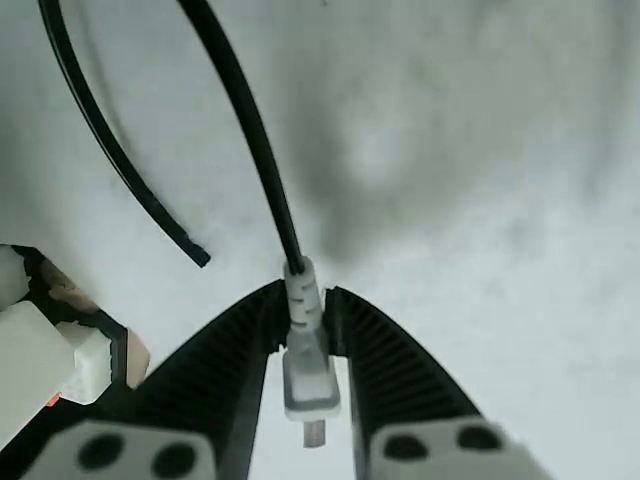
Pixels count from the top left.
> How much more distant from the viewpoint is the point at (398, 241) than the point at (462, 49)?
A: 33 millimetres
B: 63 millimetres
A
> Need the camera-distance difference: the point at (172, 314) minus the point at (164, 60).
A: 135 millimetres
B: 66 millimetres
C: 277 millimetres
B
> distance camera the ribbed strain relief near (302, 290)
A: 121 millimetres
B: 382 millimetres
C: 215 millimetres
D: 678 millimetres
A
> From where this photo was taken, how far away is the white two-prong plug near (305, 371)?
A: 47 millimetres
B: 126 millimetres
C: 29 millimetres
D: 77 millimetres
B
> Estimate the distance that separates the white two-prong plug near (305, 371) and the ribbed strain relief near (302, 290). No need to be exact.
24 millimetres
